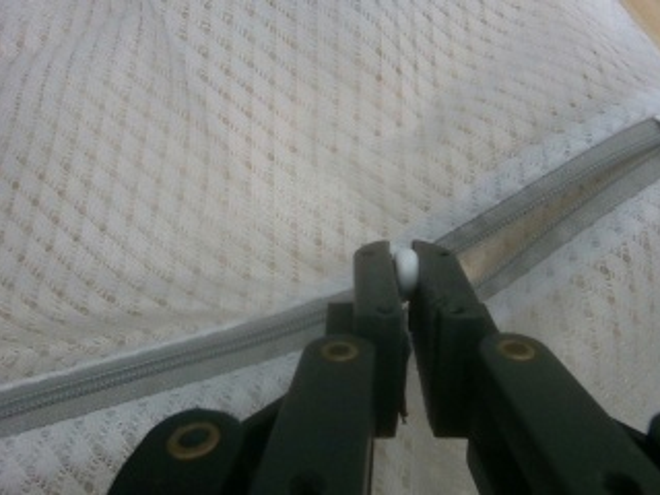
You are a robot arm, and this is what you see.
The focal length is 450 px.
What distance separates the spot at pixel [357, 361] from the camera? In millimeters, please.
66 millimeters
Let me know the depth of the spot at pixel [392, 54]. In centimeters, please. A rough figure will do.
15 centimeters
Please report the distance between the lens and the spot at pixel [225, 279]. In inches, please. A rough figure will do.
5 inches
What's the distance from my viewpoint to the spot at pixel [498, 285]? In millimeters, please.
129 millimeters
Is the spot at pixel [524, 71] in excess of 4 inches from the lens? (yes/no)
yes
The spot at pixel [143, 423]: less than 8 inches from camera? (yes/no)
yes
